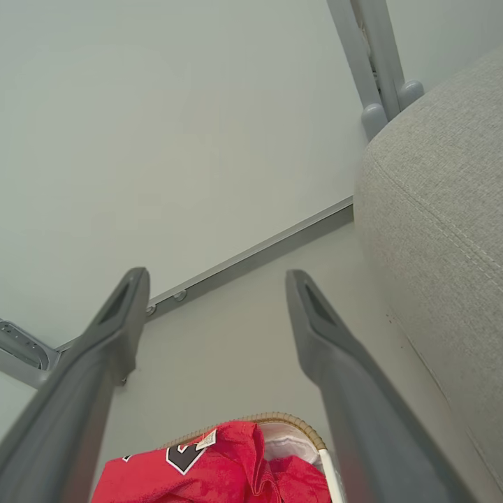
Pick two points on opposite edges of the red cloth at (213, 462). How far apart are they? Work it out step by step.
Physical span ≈ 25.5 cm
Edges: (109, 462), (305, 462)
Apparent span = 305 - 109 = 196 px
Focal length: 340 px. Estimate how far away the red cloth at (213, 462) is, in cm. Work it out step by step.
Depth = focal length * physical span / apparent span = 340 * 25.5 / 196 = 44.2 cm
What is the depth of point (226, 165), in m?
0.678
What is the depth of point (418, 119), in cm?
32.9
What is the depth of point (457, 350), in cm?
24.8
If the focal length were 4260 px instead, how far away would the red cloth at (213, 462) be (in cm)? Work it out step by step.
Depth = focal length * physical span / apparent span = 4260 * 25.5 / 196 = 554.2 cm
